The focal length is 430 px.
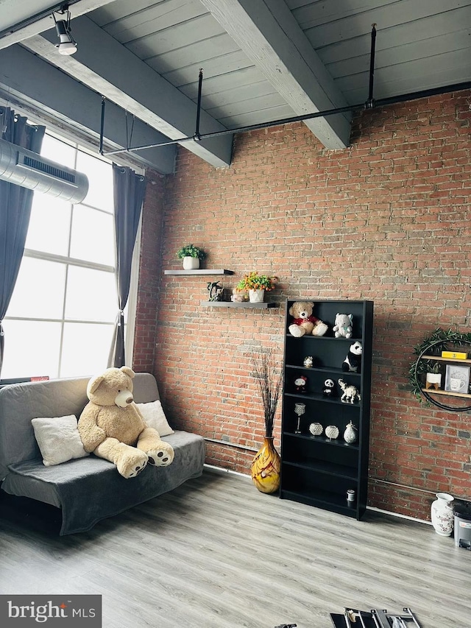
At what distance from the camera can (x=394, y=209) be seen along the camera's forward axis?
4070 millimetres

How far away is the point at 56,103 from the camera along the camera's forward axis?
153 inches

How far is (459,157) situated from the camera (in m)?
3.82

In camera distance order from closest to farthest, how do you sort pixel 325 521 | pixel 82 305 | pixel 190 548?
pixel 190 548
pixel 325 521
pixel 82 305

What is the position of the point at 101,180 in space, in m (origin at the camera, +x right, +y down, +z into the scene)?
(-1.48, -1.47, 4.80)

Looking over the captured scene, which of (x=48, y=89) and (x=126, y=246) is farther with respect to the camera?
(x=126, y=246)

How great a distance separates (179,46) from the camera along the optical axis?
3469mm

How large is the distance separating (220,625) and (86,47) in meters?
3.92

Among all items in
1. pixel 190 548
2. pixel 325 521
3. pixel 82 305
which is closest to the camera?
pixel 190 548

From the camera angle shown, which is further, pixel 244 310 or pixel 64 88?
pixel 244 310

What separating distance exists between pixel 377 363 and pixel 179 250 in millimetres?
2595

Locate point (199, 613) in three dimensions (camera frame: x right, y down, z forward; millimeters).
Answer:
(-204, 1679, 2434)

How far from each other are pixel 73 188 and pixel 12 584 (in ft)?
9.62

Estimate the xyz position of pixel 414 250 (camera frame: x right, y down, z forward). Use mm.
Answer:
(1633, -577, 3957)

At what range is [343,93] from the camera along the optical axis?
4.05 meters

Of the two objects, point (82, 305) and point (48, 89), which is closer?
point (48, 89)

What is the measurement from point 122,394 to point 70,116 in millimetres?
2602

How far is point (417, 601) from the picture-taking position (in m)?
2.68

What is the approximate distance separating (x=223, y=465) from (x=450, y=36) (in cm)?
442

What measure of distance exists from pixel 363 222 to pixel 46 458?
3508 millimetres

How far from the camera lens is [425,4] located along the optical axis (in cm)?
283

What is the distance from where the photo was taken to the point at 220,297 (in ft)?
16.2

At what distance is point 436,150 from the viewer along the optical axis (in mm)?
3912
